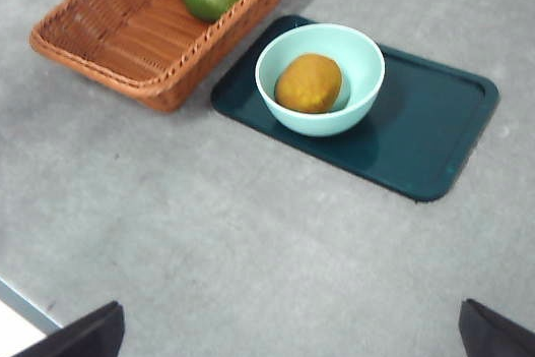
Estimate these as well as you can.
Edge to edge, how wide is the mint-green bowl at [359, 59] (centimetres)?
Approximately 11.6 cm.
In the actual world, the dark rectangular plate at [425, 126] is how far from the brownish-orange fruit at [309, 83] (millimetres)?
Approximately 122 mm.
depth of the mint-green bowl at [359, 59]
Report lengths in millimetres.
Approximately 453 mm.
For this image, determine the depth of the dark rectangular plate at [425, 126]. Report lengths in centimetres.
Approximately 45.0 cm.
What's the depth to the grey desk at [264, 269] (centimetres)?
Approximately 39.1 cm.
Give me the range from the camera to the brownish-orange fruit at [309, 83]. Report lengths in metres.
Approximately 0.432 m.
